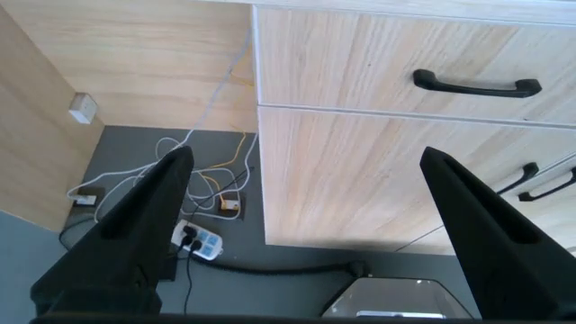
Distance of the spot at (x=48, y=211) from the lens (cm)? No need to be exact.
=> Approximately 91 centimetres
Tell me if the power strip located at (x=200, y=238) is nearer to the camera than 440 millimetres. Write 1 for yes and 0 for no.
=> 0
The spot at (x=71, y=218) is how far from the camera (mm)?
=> Approximately 985 millimetres
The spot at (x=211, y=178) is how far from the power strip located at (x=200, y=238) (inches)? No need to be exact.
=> Approximately 8 inches
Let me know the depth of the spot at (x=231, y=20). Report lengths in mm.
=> Approximately 743 millimetres
